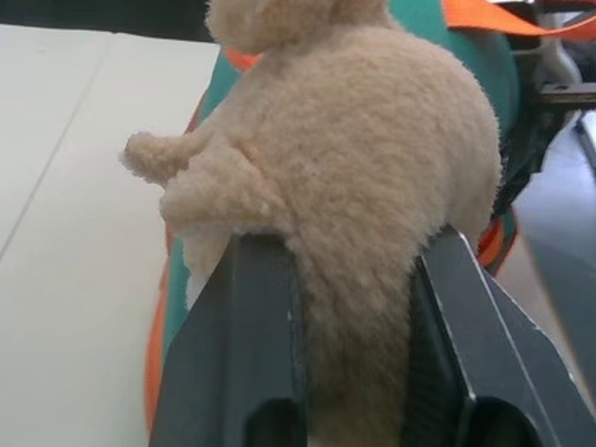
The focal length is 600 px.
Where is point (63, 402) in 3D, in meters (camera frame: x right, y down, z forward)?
(-0.138, 0.106, 0.352)

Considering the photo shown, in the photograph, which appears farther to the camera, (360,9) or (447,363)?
(360,9)

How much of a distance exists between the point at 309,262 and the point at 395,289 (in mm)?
11

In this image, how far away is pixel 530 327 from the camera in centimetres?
7.0

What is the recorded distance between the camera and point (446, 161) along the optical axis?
0.085 m

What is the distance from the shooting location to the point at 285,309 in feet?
0.210

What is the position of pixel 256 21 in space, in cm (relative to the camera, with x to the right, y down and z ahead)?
(-0.7, -3.2, 9.2)

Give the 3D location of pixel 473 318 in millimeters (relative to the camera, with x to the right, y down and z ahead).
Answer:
(19, 10, 67)

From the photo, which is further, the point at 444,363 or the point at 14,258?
the point at 14,258

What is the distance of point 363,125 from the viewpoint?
0.082 meters

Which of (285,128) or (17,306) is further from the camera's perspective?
(17,306)

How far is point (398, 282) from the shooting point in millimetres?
73

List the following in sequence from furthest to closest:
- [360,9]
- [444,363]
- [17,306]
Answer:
[17,306] → [360,9] → [444,363]

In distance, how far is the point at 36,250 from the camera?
432 millimetres

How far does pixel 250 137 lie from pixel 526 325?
0.044m

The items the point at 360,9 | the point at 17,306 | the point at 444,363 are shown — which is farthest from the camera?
the point at 17,306

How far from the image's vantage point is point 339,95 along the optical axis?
85 millimetres

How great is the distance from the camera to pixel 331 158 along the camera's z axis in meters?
0.079

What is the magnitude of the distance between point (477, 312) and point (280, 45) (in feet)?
0.175

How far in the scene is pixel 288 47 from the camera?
0.314ft
